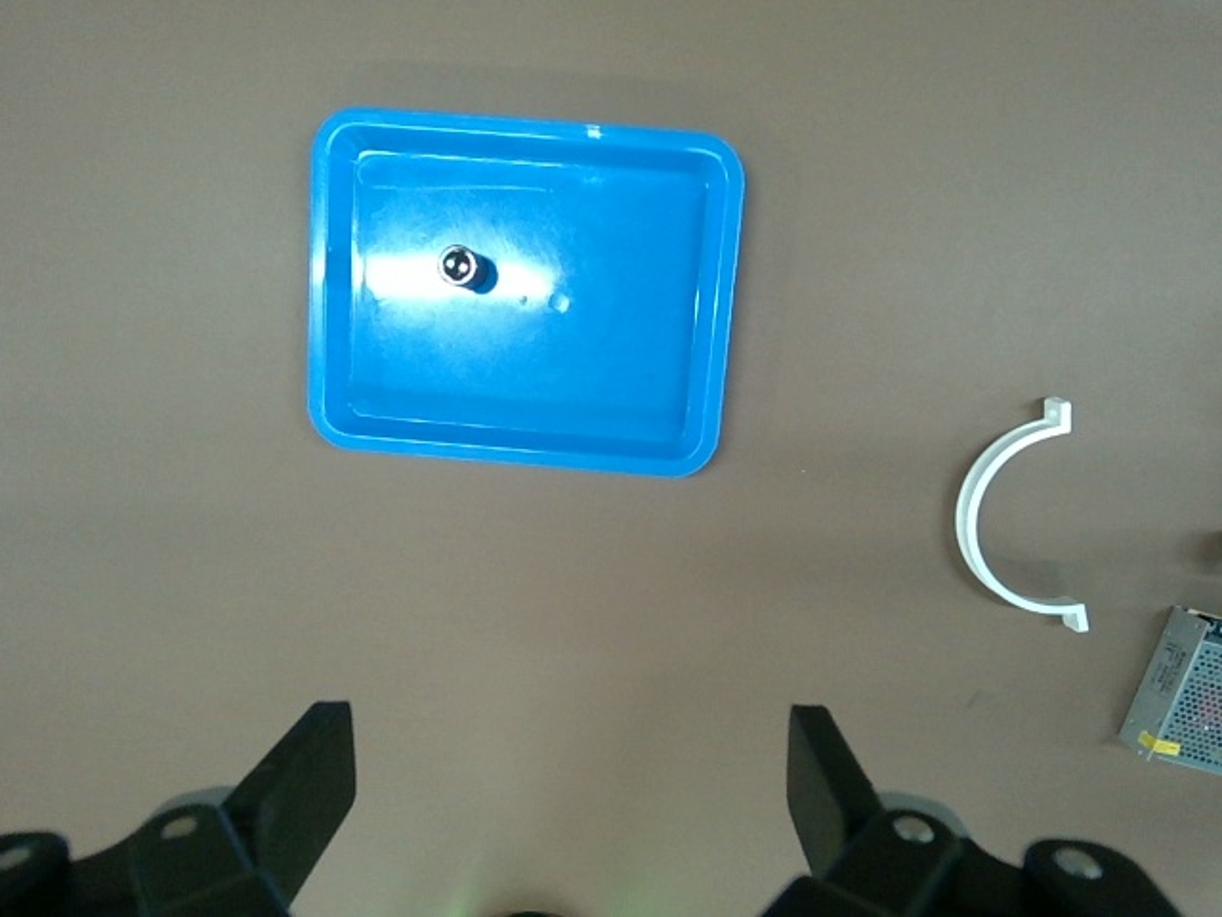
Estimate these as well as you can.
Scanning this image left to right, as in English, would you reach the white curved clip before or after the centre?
after
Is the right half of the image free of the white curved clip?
no
